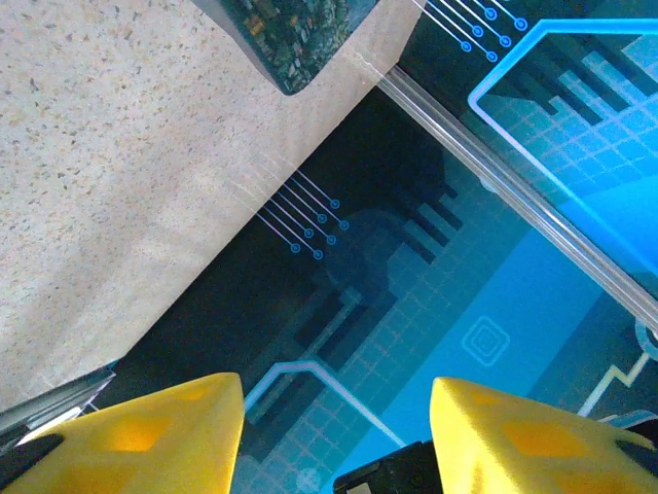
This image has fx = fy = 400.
Question: the depth at the spot at 599,133?
Answer: 56.0 centimeters

Question: the depth at the spot at 573,64?
Answer: 50.4 centimeters

Question: the depth at the spot at 79,329?
Answer: 37.9 centimeters

